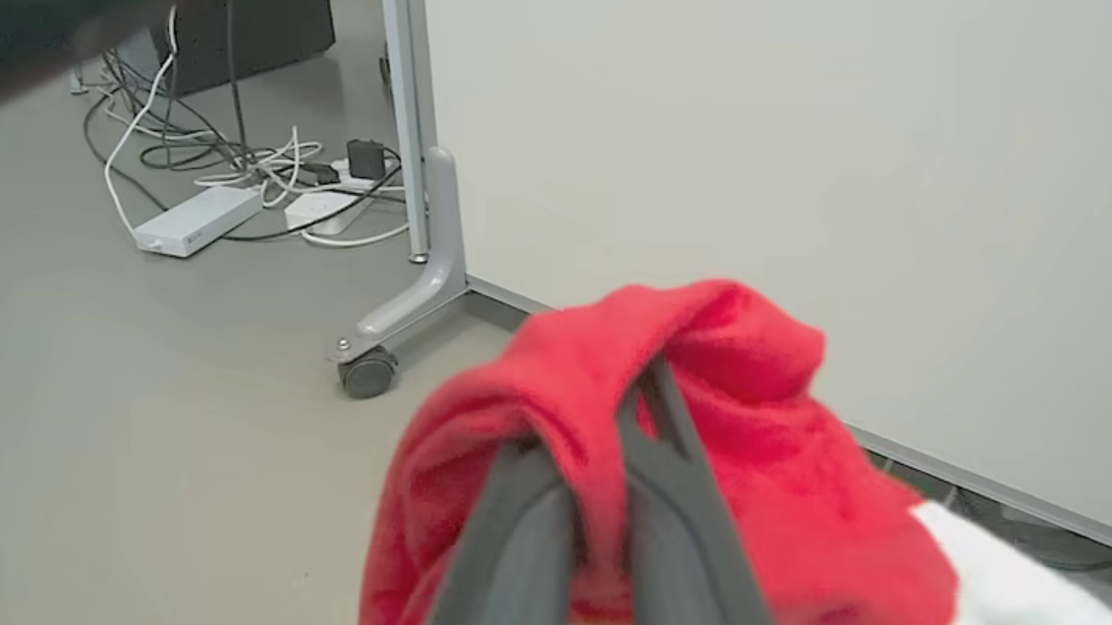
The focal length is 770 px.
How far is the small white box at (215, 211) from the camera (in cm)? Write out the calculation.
True span ≈ 19.9 cm
Opposite edges: (145, 251), (255, 190)
Span in pixels = √((255 - 145)² + (251 - 190)²) = 126 px
Depth = focal length × true span / span in pixels = 770 × 19.9 / 126 = 121.6 cm
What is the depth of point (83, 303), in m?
1.03
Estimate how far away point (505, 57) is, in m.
0.77
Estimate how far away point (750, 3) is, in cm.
60.3
